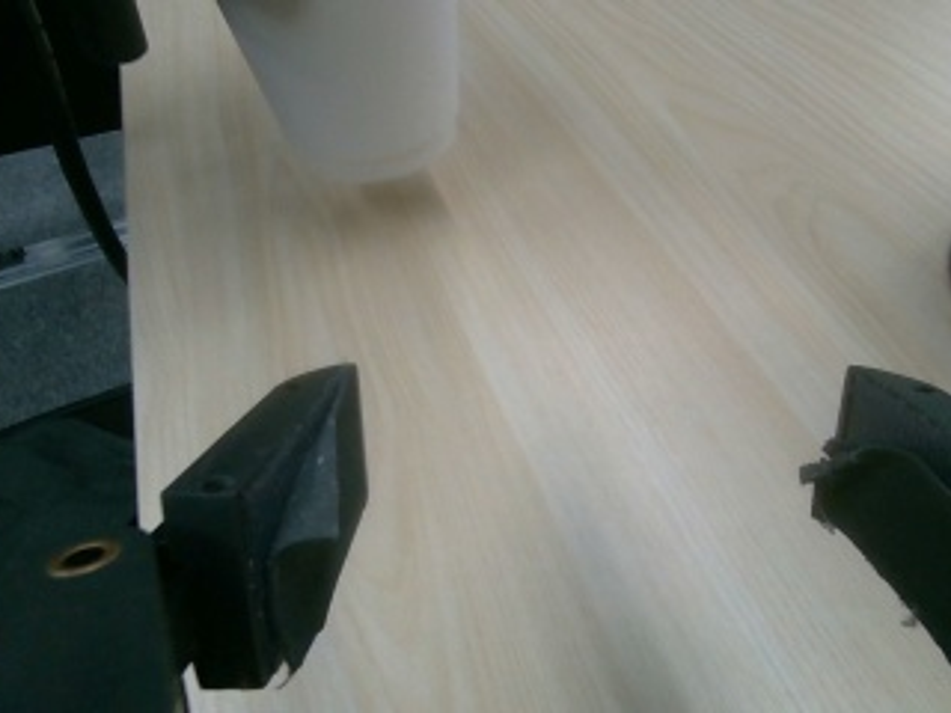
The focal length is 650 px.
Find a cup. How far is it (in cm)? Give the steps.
Position in the image: (355, 75)
Edges: (263, 92), (459, 92)
Size in the image = 459 − 263 = 196 px
Physical size ≈ 6.8 cm
Distance from the camera = focal length × physical size / size in the image = 650 × 6.8 / 196 = 22.6 cm
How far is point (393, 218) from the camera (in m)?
0.258
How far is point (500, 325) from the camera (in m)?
0.222
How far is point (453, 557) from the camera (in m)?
0.173
